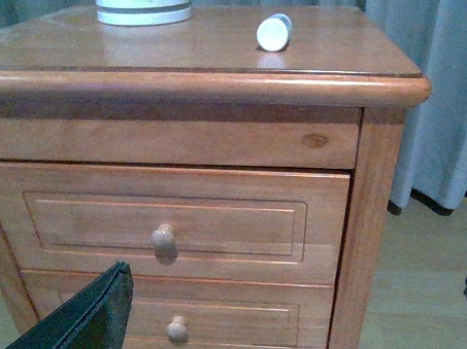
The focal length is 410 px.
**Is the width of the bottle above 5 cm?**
No

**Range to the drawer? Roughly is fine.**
~43 cm

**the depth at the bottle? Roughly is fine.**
~38 cm

